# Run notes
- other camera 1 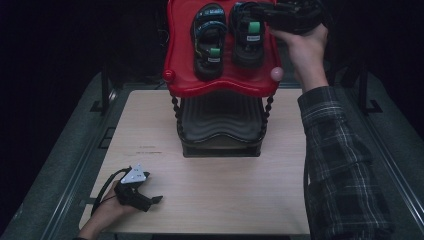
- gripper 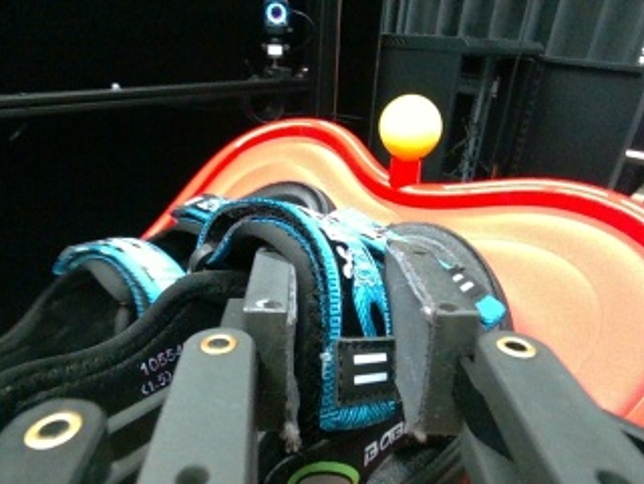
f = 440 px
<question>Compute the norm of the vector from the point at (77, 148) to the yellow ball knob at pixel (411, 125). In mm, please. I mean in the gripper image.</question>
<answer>1072</answer>
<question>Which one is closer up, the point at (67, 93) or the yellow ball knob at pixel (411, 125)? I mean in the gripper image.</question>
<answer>yellow ball knob at pixel (411, 125)</answer>
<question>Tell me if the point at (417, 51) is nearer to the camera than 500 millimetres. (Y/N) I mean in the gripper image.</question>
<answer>N.</answer>
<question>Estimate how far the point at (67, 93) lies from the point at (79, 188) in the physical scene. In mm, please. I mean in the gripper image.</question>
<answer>244</answer>
